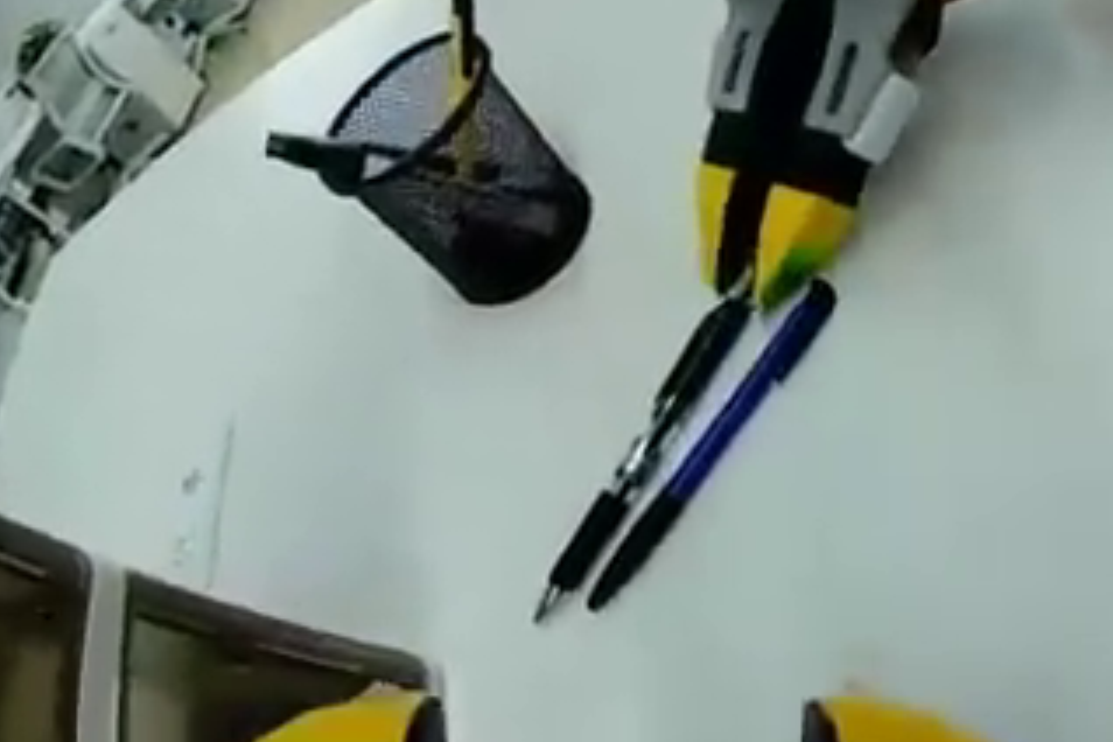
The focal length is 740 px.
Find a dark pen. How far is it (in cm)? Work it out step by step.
Location: (813, 306)
Edges: (594, 611), (828, 288)
Apparent span = √((828 − 594)² + (611 − 288)²) = 399 px
Real span ≈ 14.2 cm
Depth = focal length × real span / apparent span = 740 × 14.2 / 399 = 26.3 cm
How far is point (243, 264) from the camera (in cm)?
49.3
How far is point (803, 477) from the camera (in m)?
0.240
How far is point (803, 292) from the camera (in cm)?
27.0
